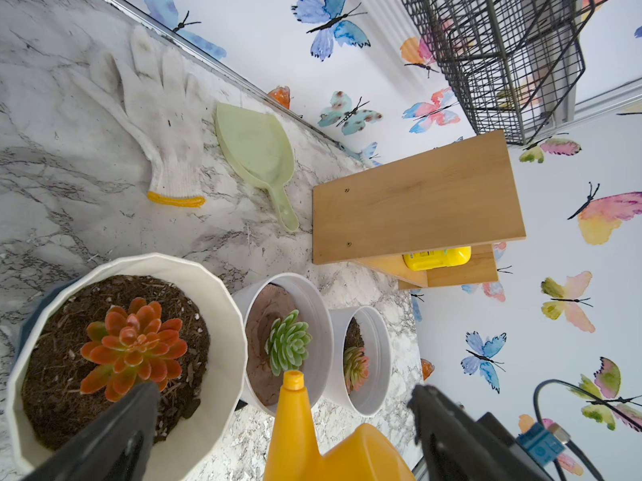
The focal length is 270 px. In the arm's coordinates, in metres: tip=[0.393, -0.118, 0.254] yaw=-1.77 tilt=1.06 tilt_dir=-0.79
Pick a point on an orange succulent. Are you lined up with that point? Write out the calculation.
Orange succulent: at (133, 346)
Where the gripper would land if lowered vertically: (150, 375)
Error right in the image ≈ -0.014 m
Error up in the image ≈ 0.017 m
Image right, in the arm's axes = (cos(yaw), sin(yaw)) = (cos(-1.77), sin(-1.77)) = (-0.198, -0.980)
Image up, in the arm's axes = (-sin(yaw), cos(yaw)) = (0.980, -0.198)
Move = error right × image right + error up × image up = -0.014 × (-0.198, -0.980) + 0.017 × (0.980, -0.198) = (0.019, 0.010) m
Target = tip + move = (0.393, -0.118) + (0.019, 0.010) = (0.412, -0.108) m
Length of the move = √(0.019² + 0.010²) = 0.021 m
Lined up (within 0.02 m)? 0.021 ≥ 0.02, so no
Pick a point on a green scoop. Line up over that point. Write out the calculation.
Green scoop: at (258, 154)
Where the gripper would land if lowered vertically: (150, 375)
Error right in the image ≈ 0.157 m
Error up in the image ≈ 0.299 m
Image right, in the arm's axes = (cos(yaw), sin(yaw)) = (cos(-1.77), sin(-1.77)) = (-0.198, -0.980)
Image up, in the arm's axes = (-sin(yaw), cos(yaw)) = (0.980, -0.198)
Move = error right × image right + error up × image up = 0.157 × (-0.198, -0.980) + 0.299 × (0.980, -0.198) = (0.262, -0.213) m
Target = tip + move = (0.393, -0.118) + (0.262, -0.213) = (0.655, -0.331) m
Length of the move = √(0.262² + (-0.213)²) = 0.338 m
Lined up already (within 0.02 m)? 0.338 ≥ 0.02, so no
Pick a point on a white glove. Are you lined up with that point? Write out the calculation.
White glove: at (161, 124)
Where the gripper would land if lowered vertically: (150, 375)
Error right in the image ≈ 0.003 m
Error up in the image ≈ 0.254 m
Image right, in the arm's axes = (cos(yaw), sin(yaw)) = (cos(-1.77), sin(-1.77)) = (-0.198, -0.980)
Image up, in the arm's axes = (-sin(yaw), cos(yaw)) = (0.980, -0.198)
Move = error right × image right + error up × image up = 0.003 × (-0.198, -0.980) + 0.254 × (0.980, -0.198) = (0.248, -0.053) m
Target = tip + move = (0.393, -0.118) + (0.248, -0.053) = (0.641, -0.171) m
Length of the move = √(0.248² + (-0.053)²) = 0.254 m
Lined up (within 0.02 m)? 0.254 ≥ 0.02, so no
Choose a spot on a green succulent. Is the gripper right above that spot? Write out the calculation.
Green succulent: at (287, 341)
Where the gripper would land if lowered vertically: (150, 375)
Error right in the image ≈ 0.126 m
Error up in the image ≈ 0.021 m
Image right, in the arm's axes = (cos(yaw), sin(yaw)) = (cos(-1.77), sin(-1.77)) = (-0.198, -0.980)
Image up, in the arm's axes = (-sin(yaw), cos(yaw)) = (0.980, -0.198)
Move = error right × image right + error up × image up = 0.126 × (-0.198, -0.980) + 0.021 × (0.980, -0.198) = (-0.004, -0.128) m
Target = tip + move = (0.393, -0.118) + (-0.004, -0.128) = (0.389, -0.246) m
Length of the move = √((-0.004)² + (-0.128)²) = 0.128 m
Lined up (within 0.02 m)? 0.128 ≥ 0.02, so no
